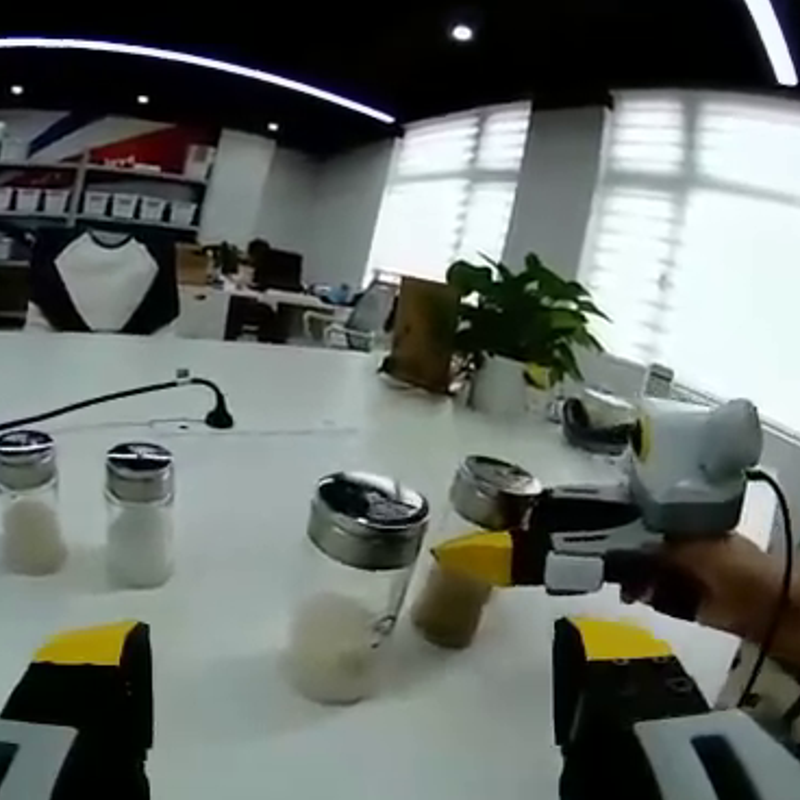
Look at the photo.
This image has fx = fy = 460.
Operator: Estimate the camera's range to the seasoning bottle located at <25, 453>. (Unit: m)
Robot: 0.22 metres
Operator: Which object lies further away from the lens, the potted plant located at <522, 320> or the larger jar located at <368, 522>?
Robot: the potted plant
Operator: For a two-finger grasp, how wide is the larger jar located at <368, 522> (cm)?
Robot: 5 centimetres
